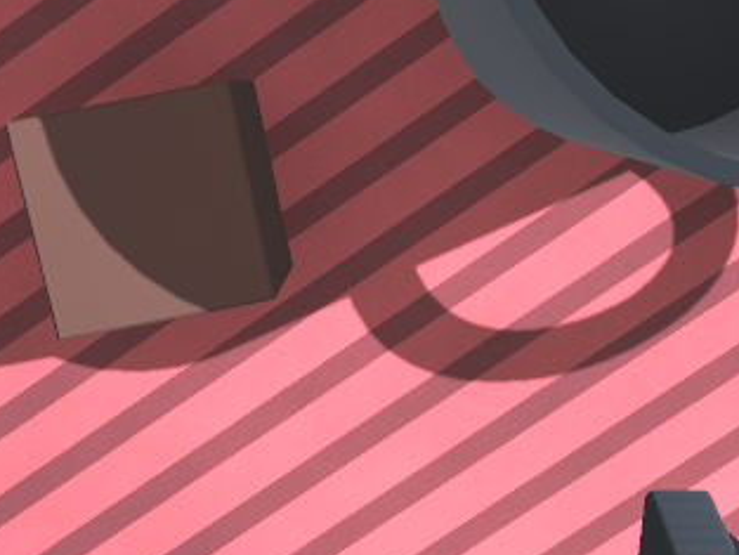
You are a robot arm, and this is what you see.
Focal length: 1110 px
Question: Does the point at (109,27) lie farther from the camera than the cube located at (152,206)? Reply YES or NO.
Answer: YES.

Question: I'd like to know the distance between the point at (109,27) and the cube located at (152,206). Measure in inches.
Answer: The distance is about 2.1 inches.

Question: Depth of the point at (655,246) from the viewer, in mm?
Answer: The camera is 231 millimeters from the point at (655,246).

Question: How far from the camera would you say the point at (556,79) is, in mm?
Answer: Somewhere near 125 millimeters.

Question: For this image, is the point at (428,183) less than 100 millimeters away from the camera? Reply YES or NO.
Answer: NO.

